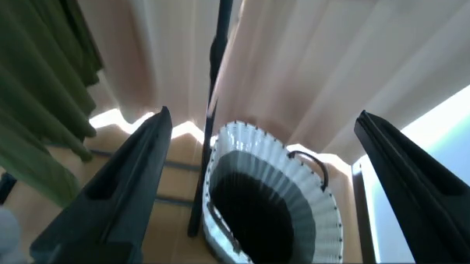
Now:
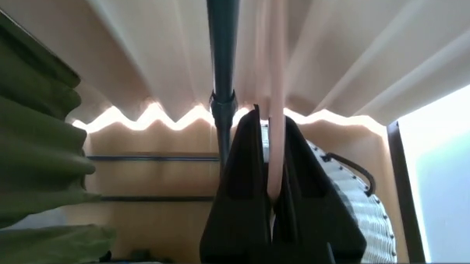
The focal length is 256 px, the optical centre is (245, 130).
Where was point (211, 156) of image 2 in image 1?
[192, 166]
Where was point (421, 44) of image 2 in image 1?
[368, 83]
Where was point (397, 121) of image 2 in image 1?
[359, 162]
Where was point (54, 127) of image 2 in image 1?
[77, 85]
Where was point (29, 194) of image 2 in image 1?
[48, 118]
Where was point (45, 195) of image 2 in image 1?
[57, 127]
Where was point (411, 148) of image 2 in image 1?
[371, 187]
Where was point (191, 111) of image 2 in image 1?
[182, 125]
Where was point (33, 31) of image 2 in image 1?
[87, 15]
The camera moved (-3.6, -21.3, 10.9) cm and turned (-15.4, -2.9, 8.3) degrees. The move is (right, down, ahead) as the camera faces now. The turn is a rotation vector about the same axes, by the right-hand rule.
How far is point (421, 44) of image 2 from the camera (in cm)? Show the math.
In image 1: (368, 83)
Lens distortion: small
With the camera's turn undone = (368, 83) rotated by (15.4, 2.9, -8.3) degrees = (384, -18)
Disparity in y = -18 − 44 = -62 px
Pixels from centre = -18 − 130 = -148 px
Depth = (focal length × move down − pixels from centre × move ahead) / disparity = (256 × (-21.3) − (-148) × 10.9) / (-62) = (-5452.8 − (-1613.2)) / (-62) = -3839.6 / (-62) = 61.9 cm
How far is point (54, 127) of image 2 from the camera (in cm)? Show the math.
In image 1: (77, 85)
Lens distortion: small
With the camera's turn undone = (77, 85) rotated by (15.4, 2.9, -8.3) degrees = (74, 38)
Disparity in y = 38 − 127 = -89 px
Pixels from centre = 38 − 130 = -92 px
Depth = (focal length × move down − pixels from centre × move ahead) / disparity = (256 × (-21.3) − (-92) × 10.9) / (-89) = (-5452.8 − (-1002.8)) / (-89) = -4450 / (-89) = 50.0 cm
